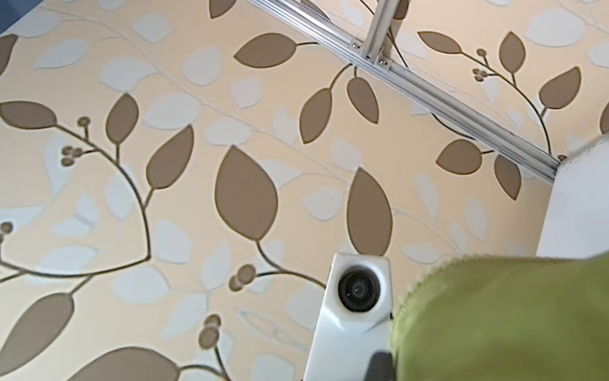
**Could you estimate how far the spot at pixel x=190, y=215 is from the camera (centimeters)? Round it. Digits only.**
75

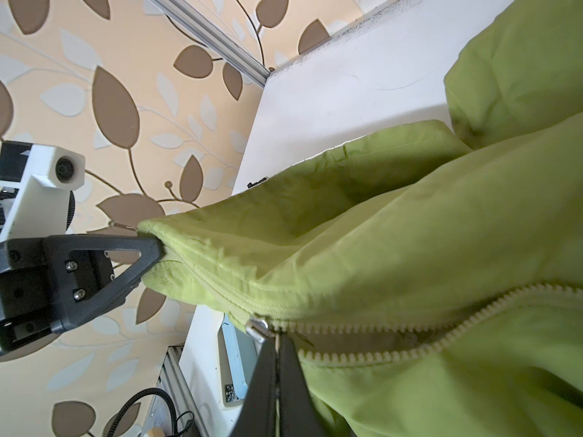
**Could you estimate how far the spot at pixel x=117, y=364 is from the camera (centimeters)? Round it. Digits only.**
56

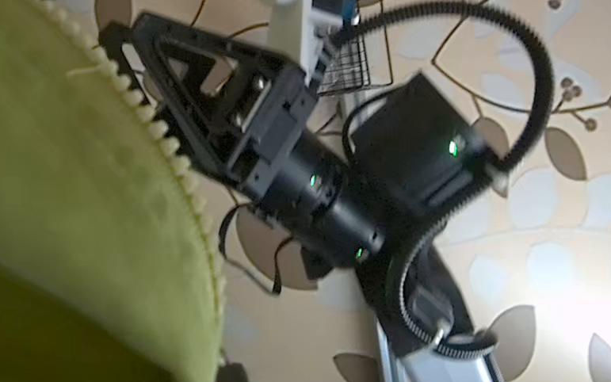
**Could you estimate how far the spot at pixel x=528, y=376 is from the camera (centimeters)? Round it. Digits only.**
87

